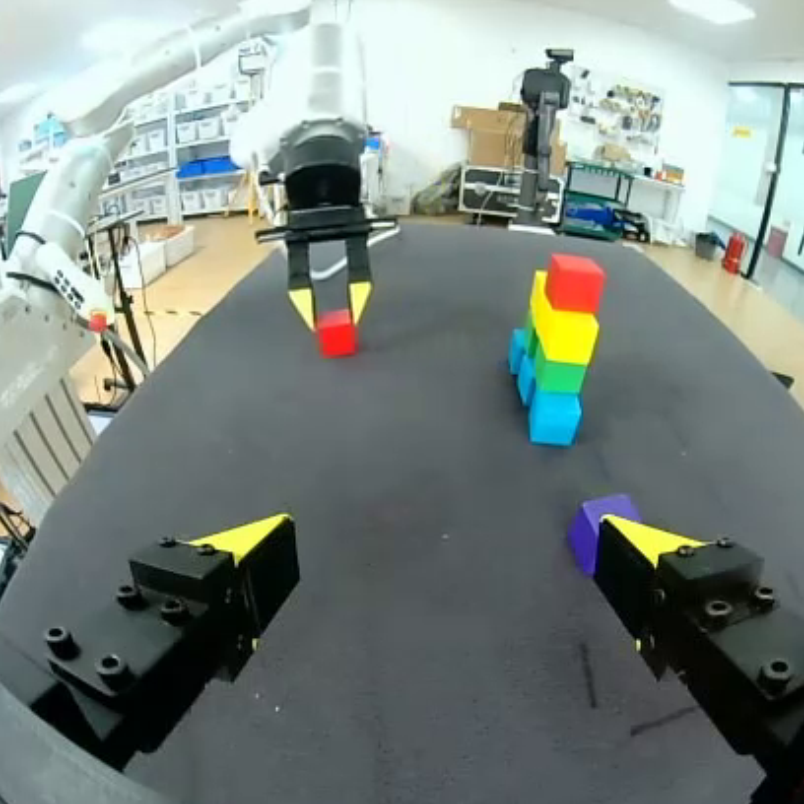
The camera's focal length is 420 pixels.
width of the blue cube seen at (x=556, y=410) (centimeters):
3
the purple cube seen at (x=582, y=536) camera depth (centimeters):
21
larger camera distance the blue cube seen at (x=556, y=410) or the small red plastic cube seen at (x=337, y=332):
small red plastic cube
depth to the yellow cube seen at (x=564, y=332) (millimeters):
259
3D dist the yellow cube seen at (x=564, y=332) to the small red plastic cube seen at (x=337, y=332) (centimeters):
20
